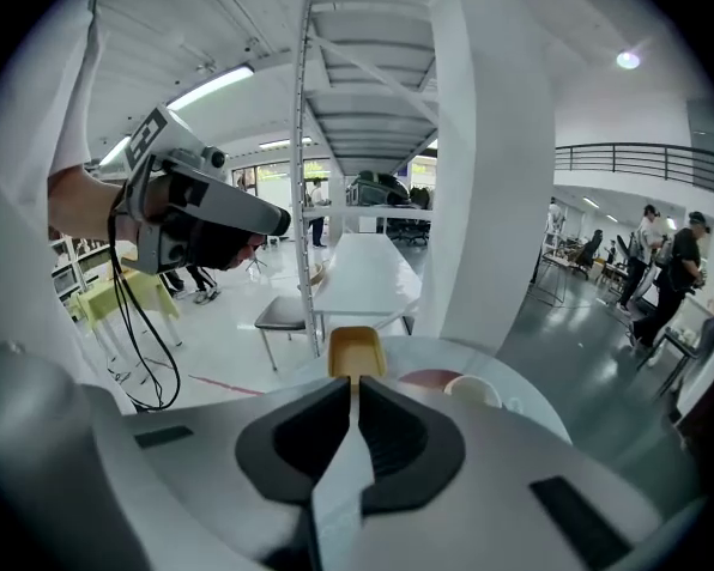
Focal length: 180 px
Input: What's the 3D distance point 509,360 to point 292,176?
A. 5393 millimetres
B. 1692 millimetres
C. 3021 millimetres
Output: B
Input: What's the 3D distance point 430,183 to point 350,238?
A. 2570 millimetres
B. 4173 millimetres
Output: B
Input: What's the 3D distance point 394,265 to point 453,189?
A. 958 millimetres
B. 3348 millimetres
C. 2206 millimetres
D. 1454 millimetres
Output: A
